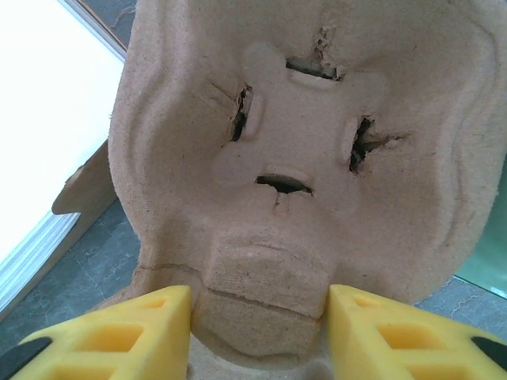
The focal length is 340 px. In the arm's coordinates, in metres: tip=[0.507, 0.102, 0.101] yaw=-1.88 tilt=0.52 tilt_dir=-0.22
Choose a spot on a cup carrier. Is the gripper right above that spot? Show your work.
Cup carrier: at (316, 140)
Spot straight below the gripper: (260, 300)
Offset right in the image ≈ 0.019 m
Offset up in the image ≈ 0.049 m
Image right, in the arm's axes = (cos(yaw), sin(yaw)) = (cos(-1.88), sin(-1.88)) = (-0.304, -0.953)
Image up, in the arm's axes = (-sin(yaw), cos(yaw)) = (0.953, -0.304)
Move = offset right × image right + offset up × image up = 0.019 × (-0.304, -0.953) + 0.049 × (0.953, -0.304) = (0.041, -0.033) m
Target = tip + move = (0.507, 0.102) + (0.041, -0.033) = (0.548, 0.069) m
Length of the move = √(0.041² + (-0.033)²) = 0.053 m
Lined up (within 0.02 m)? 0.053 ≥ 0.02, so no
